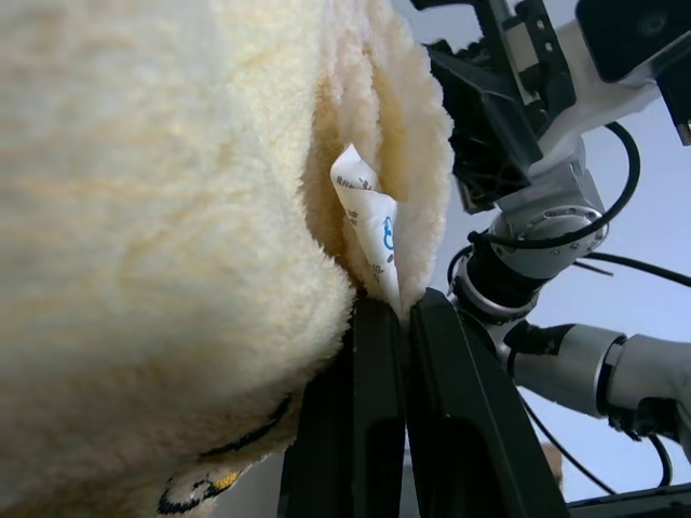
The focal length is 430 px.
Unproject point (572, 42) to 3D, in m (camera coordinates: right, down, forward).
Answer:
(0.083, -0.080, 0.153)

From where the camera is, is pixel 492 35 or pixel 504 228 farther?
pixel 504 228

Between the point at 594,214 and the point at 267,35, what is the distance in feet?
0.797

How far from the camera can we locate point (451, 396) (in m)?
0.062

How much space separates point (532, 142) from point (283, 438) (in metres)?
0.126

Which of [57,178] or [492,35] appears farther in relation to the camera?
[492,35]

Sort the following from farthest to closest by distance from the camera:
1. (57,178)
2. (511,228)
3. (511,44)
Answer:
1. (511,228)
2. (511,44)
3. (57,178)

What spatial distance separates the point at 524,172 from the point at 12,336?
0.148 m

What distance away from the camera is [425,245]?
0.084 meters

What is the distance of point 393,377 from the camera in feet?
0.209

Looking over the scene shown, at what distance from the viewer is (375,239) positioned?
0.251ft

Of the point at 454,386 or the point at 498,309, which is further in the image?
the point at 498,309

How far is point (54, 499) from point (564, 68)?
0.604 ft

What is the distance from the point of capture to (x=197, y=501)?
0.241 ft

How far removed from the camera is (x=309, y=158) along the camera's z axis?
8.4 centimetres

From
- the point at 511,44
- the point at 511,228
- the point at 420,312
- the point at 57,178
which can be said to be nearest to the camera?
the point at 57,178

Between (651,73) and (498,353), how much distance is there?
0.852 feet

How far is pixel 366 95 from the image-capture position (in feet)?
0.292

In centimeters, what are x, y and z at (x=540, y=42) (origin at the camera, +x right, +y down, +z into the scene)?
(7.1, -8.0, 15.3)

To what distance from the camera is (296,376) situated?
0.066 m

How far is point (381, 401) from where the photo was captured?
0.060 metres

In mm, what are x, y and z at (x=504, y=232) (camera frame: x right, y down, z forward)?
(107, -19, 285)
